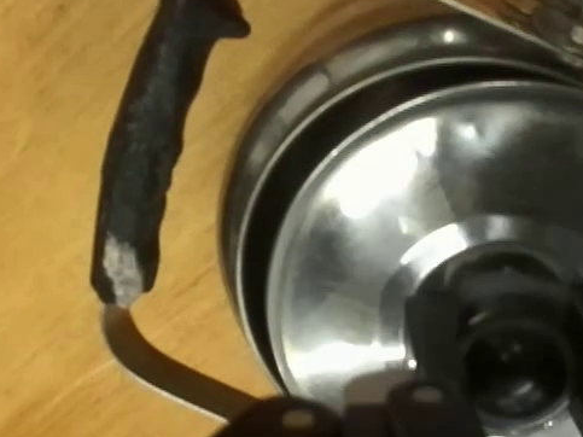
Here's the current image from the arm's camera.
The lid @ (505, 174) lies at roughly 162 mm from the camera.
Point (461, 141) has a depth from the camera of 162 mm.
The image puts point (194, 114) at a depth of 254 mm.
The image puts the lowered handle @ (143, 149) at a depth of 198 mm.
